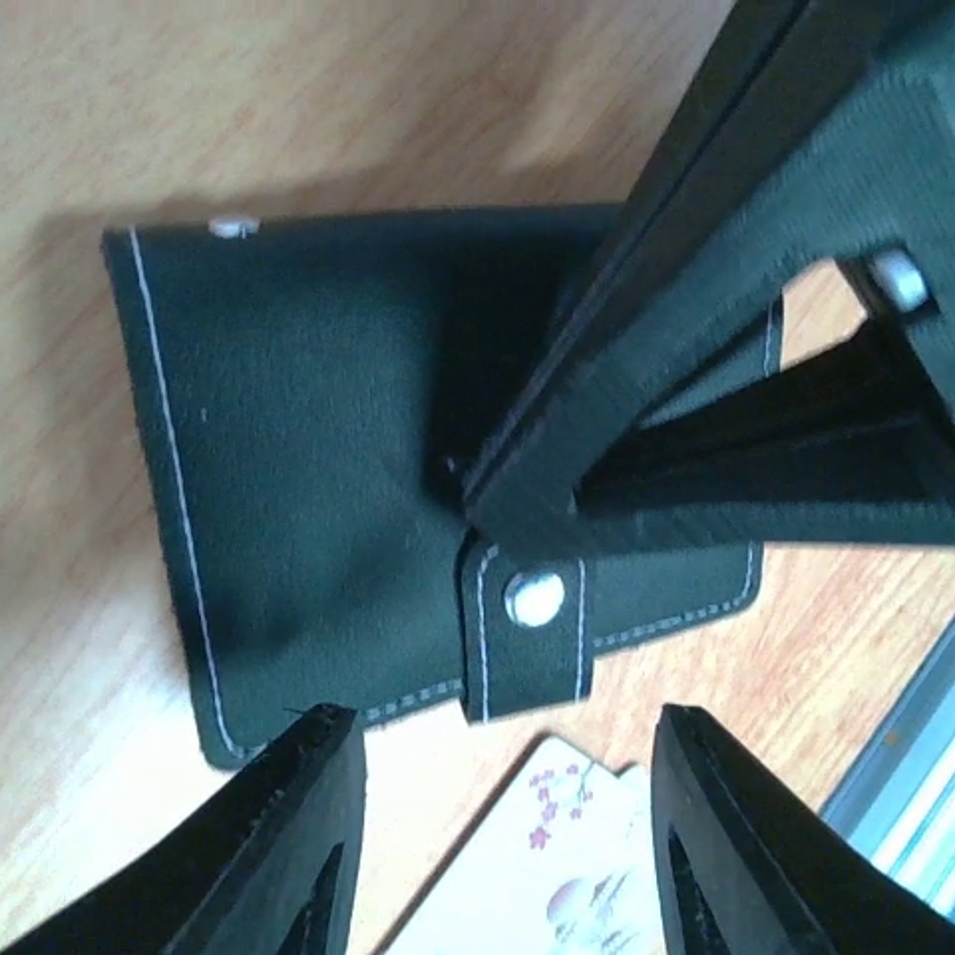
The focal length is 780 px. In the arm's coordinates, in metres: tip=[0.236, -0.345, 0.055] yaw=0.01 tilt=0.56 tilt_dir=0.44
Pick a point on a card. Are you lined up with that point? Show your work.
Card: at (542, 880)
Spot straight below the gripper: (411, 649)
Gap right in the image ≈ 0.035 m
Gap up in the image ≈ -0.068 m
Image right, in the arm's axes = (cos(yaw), sin(yaw)) = (cos(0.01), sin(0.01)) = (1.000, 0.010)
Image up, in the arm's axes = (-sin(yaw), cos(yaw)) = (-0.010, 1.000)
Move = gap right * image right + gap up * image up = 0.035 * (1.000, 0.010) + (-0.068) * (-0.010, 1.000) = (0.036, -0.068) m
Goal = tip + move = (0.236, -0.345) + (0.036, -0.068) = (0.272, -0.413) m
Length of the move = sqrt(0.036^2 + (-0.068)^2) = 0.077 m
Lined up (within 0.02 m)? 0.077 >= 0.02, so no
